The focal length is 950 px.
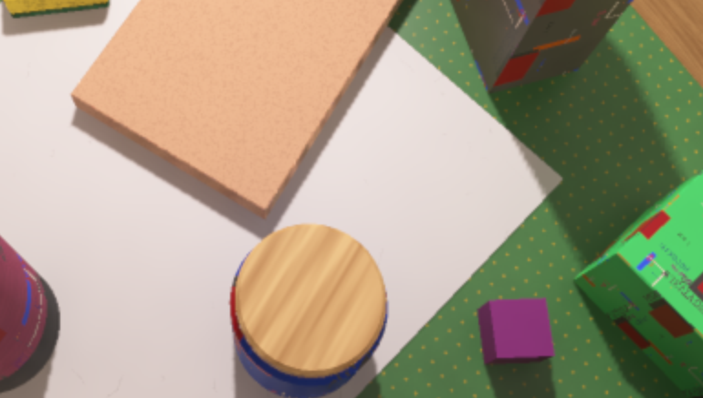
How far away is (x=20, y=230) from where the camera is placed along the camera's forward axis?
1.812 feet

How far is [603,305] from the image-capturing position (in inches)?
22.44

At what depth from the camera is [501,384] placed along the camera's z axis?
0.56 metres

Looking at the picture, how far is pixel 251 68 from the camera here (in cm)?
57.2

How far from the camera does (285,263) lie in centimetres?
45.5

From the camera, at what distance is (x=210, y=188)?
571mm

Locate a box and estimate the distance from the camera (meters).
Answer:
(265, 11), 0.584 meters

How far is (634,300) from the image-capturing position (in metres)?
0.53
